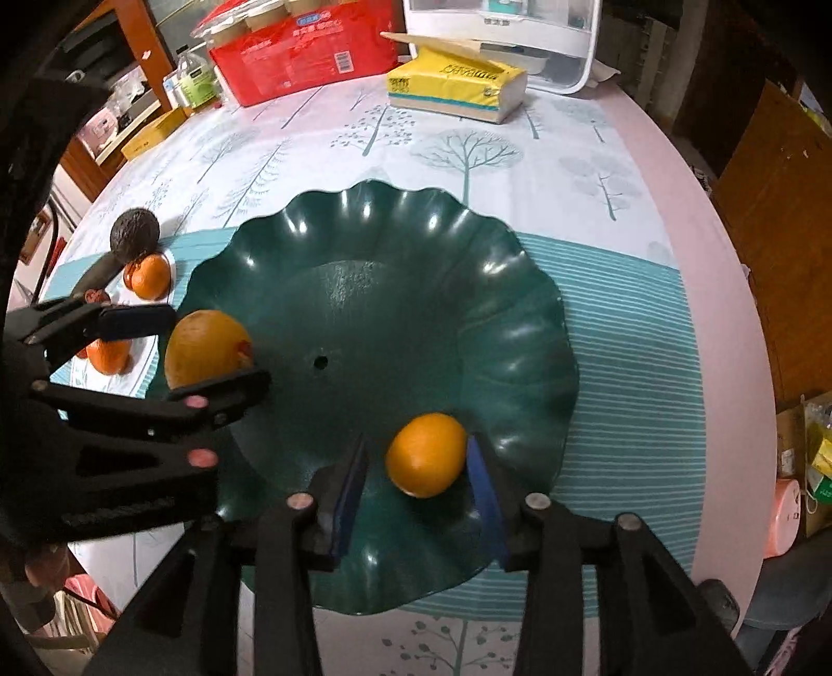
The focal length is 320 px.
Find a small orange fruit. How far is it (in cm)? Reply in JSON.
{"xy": [426, 456], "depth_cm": 11.5}
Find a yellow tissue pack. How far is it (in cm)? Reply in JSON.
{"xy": [426, 88], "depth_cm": 24.2}
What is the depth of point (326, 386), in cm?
15.7
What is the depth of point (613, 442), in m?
0.139
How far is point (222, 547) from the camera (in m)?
0.054
